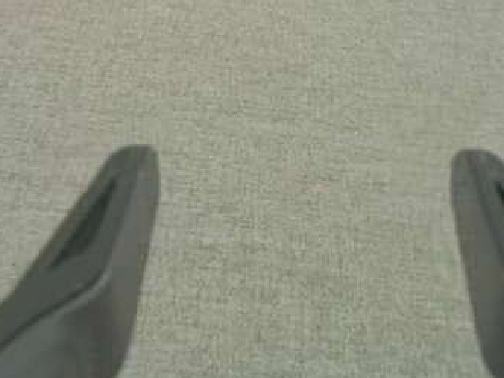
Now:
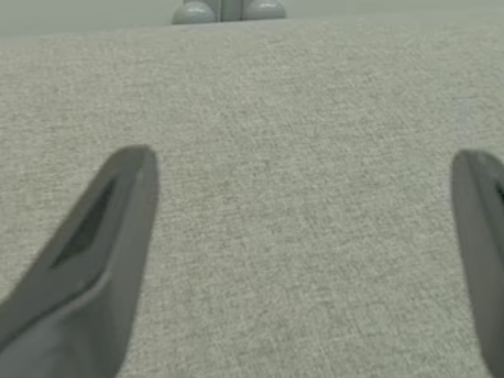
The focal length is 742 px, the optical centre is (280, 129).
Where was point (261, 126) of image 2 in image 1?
out of view
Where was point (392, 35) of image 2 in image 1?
out of view
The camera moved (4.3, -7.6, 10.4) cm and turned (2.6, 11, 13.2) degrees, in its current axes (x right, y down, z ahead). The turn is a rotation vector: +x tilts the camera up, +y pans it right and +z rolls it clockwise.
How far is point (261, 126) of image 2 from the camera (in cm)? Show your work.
Same point in image 1: out of view, so can't triangulate
Depth ≈ 28.8 cm
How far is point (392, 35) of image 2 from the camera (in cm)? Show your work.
Same point in image 1: out of view, so can't triangulate
Depth ≈ 37.9 cm
